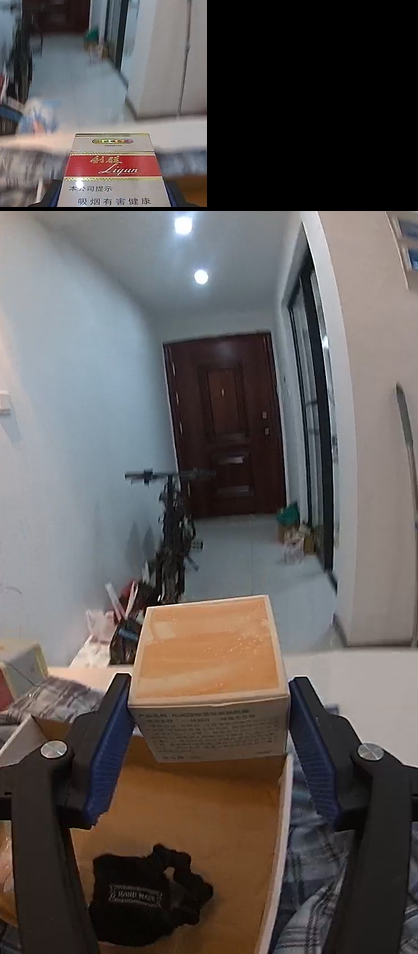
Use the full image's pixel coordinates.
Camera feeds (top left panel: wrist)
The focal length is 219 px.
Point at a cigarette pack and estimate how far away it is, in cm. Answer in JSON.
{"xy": [114, 190], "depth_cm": 10.6}
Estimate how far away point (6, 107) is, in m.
1.267
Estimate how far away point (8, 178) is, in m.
0.264
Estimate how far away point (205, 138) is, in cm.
42.0
